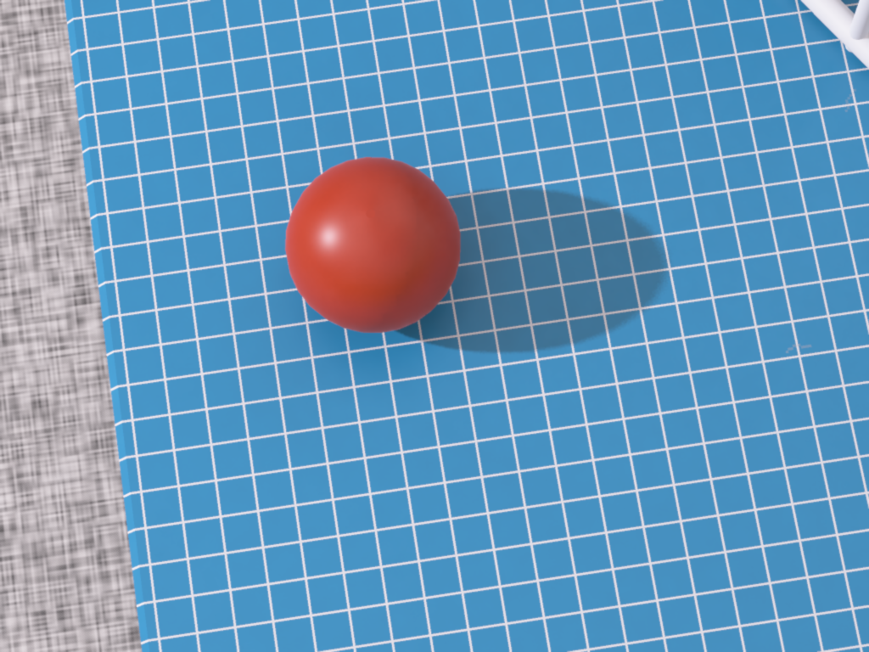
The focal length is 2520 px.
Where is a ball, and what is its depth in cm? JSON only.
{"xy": [372, 244], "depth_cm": 59.4}
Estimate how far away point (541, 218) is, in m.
0.640
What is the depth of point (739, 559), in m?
0.612
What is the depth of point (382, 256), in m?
0.594
